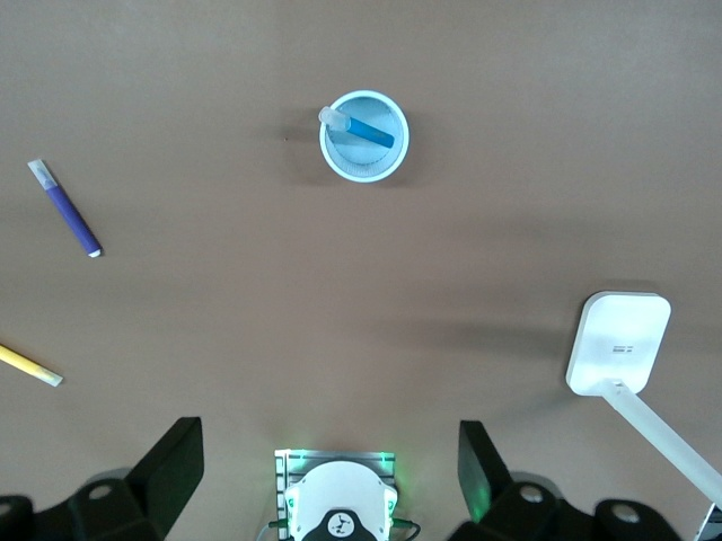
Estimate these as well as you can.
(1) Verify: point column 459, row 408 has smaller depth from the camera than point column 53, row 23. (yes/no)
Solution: no
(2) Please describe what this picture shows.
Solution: The picture shows a plain greyish-brown surface viewed from above, with markers, a round light-coloured container and a white device with a long arm, while black gripper parts and a white mechanism appear along the bottom edge.
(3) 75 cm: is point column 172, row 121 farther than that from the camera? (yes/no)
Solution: no
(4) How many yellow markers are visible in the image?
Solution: There is one yellow marker visible.
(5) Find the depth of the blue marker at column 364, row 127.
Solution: around 46.8 cm
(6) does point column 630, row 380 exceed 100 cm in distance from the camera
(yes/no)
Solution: no
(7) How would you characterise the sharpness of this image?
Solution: Generally clear and in focus.
